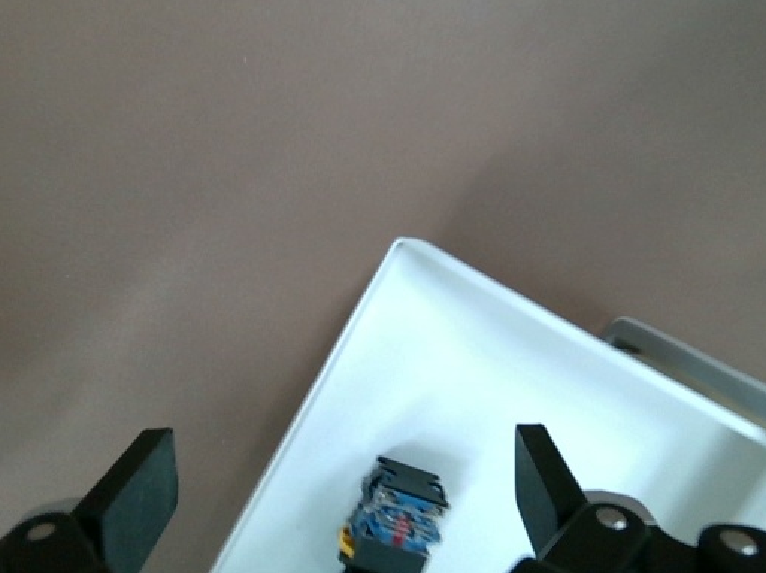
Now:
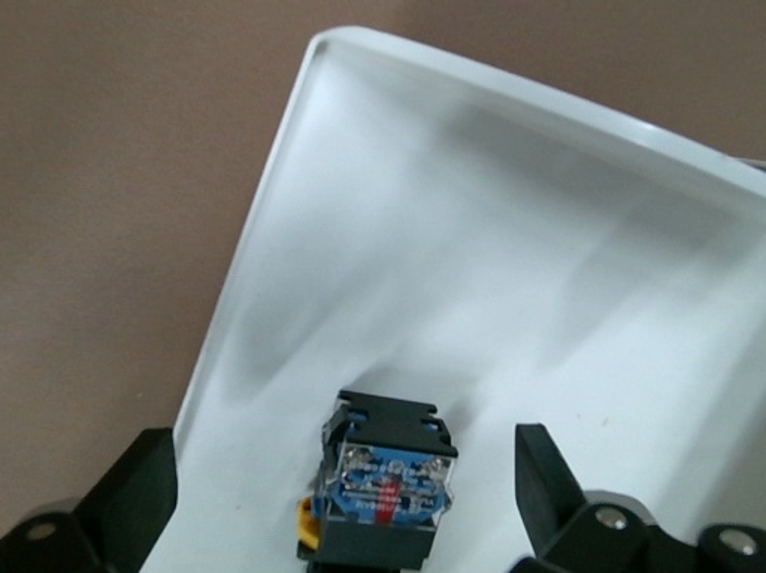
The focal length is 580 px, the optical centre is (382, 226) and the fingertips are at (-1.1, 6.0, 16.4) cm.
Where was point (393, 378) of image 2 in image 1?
[413, 453]
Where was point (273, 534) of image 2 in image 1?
[318, 550]
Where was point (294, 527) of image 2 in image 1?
[337, 543]
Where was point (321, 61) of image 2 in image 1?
[400, 253]
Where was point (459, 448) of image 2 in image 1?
[451, 505]
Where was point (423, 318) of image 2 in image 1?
[438, 416]
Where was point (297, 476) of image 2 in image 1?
[341, 511]
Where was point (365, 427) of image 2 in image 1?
[393, 480]
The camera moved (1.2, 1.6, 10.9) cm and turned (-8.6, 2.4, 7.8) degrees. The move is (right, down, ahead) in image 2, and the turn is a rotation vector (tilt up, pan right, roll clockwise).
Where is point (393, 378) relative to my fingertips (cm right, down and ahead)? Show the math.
In image 1: (413, 453)
Lens distortion: small, but the shift is too small to rely on once the turn is undone
Depth ≈ 18.7 cm
Right of the camera = (x − centre x) × depth ÷ focal length = (393 − 382) × 18.7 ÷ 580 = 0.4 cm
Down from the camera = (y − centre y) × depth ÷ focal length = (378 − 226) × 18.7 ÷ 580 = 4.9 cm
From the fingertips = (right, down, depth) − fingertips = (0.4, 4.9, 18.7) − (-1.1, 6.0, 16.4) = (1.5, -1.1, 2.3) cm
Between the fingers? no
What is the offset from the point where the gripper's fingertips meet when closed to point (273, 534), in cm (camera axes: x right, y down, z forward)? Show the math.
In image 1: (318, 550)
Lens distortion: small
Corrected for the turn = (318, 550) rotated by (8.6, -2.4, -7.8) degrees = (335, 452)
Disparity in y = 452 − 534 = -82 px
Pixels from centre = 452 − 226 = 226 px
Depth = (focal length × move down − pixels from centre × move ahead) ÷ disparity = (580 × 1.6 − 226 × 10.9) ÷ (-82) = (928 − 2463.4) ÷ (-82) = -1535.4 ÷ (-82) = 18.7 cm
Right of the camera ≈ -3.5 cm
Down from the camera ≈ 10.1 cm
From the fingertips = (right, down, depth) − fingertips = (-3.5, 10.1, 18.7) − (-1.1, 6.0, 16.4) = (-2.4, 4.1, 2.3) cm
Between the fingers? no
